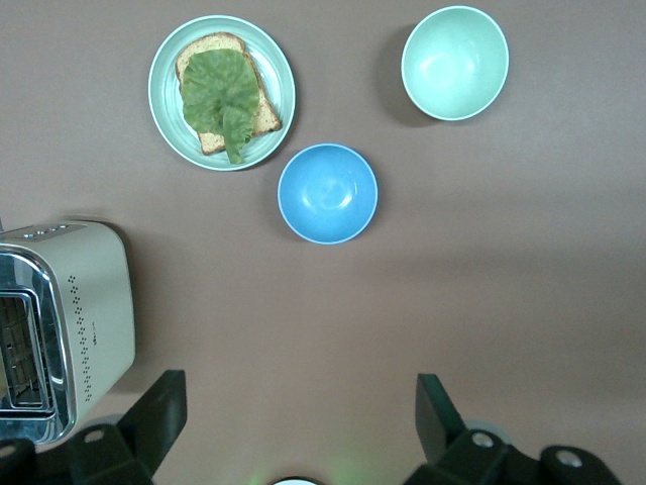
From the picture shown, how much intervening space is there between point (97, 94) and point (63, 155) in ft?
0.340

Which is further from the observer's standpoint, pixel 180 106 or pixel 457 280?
pixel 457 280

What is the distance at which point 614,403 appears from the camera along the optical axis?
0.654 m

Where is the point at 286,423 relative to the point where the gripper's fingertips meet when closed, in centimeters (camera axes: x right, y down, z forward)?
(-5.8, 24.0, 50.2)

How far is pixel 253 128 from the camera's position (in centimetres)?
53.4

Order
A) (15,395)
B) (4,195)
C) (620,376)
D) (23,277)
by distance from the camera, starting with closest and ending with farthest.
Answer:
(23,277), (15,395), (4,195), (620,376)

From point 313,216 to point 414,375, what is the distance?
1.026 ft

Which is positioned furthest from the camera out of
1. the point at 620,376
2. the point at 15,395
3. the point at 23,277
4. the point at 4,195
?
the point at 620,376

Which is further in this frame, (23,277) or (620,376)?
(620,376)

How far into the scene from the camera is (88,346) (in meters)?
0.484

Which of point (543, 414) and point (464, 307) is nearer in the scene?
point (464, 307)

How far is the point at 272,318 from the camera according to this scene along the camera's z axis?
0.624 meters

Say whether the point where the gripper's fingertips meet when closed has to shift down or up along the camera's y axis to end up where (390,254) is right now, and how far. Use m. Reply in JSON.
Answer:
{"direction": "up", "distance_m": 0.051}

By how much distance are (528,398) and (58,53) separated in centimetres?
89.0

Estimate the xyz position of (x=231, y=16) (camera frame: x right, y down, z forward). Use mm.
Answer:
(-123, -298, 503)

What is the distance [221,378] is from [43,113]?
478 millimetres

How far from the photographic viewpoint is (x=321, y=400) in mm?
656

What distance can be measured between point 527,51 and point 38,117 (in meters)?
0.693

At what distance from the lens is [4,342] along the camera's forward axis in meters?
0.447

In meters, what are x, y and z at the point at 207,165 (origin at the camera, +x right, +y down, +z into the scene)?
(-0.166, -0.114, 0.546)

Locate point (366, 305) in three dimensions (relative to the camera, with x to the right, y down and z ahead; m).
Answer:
(0.064, 0.092, 0.617)

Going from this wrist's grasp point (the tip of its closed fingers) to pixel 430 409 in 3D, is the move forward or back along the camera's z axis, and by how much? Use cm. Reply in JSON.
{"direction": "back", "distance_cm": 3.6}

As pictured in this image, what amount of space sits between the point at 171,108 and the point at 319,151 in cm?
21.7

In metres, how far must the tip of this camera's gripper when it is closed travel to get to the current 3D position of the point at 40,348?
0.429

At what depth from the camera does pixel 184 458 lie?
26.88 inches

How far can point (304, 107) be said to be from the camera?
0.552 metres

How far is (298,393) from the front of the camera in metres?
0.653
